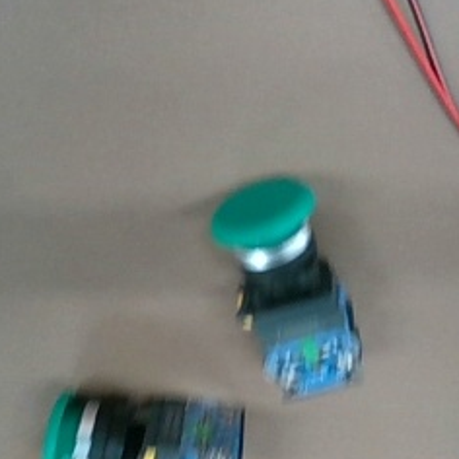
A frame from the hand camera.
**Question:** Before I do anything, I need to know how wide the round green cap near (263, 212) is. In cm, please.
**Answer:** 3.6cm.

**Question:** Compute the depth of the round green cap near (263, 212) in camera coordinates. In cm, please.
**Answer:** 26.2cm.

